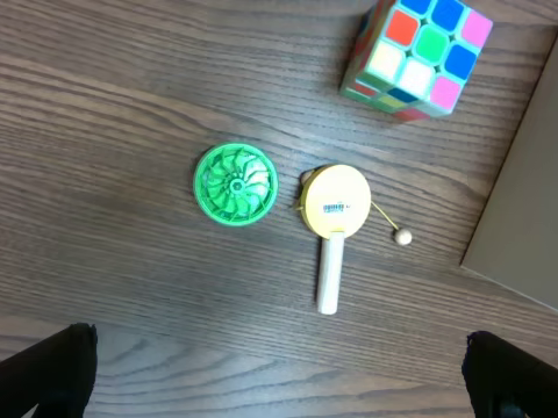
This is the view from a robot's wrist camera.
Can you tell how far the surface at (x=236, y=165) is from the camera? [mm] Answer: Approximately 230 millimetres.
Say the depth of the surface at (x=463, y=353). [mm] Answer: The surface at (x=463, y=353) sits about 293 millimetres away.
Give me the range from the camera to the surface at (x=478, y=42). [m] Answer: I'd say 0.206 metres.
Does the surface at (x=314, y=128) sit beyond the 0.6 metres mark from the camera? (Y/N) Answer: N
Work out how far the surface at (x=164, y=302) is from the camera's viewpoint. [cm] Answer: 25.9 centimetres from the camera.
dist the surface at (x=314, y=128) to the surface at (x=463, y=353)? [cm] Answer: Estimated: 21.1 centimetres.
